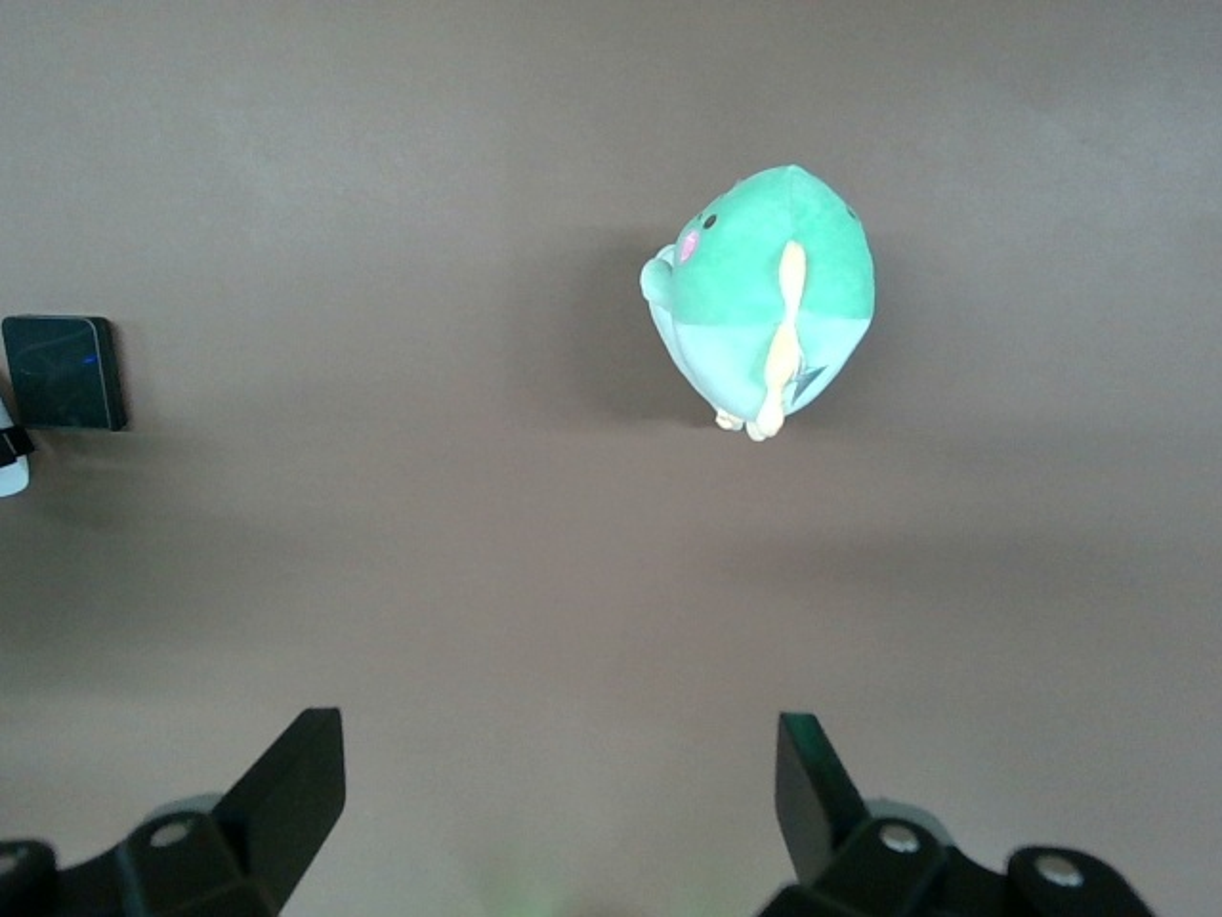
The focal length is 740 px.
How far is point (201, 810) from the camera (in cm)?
11.8
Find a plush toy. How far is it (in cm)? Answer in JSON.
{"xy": [760, 295], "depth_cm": 34.8}
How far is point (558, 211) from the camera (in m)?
0.51
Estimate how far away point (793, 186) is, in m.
0.35
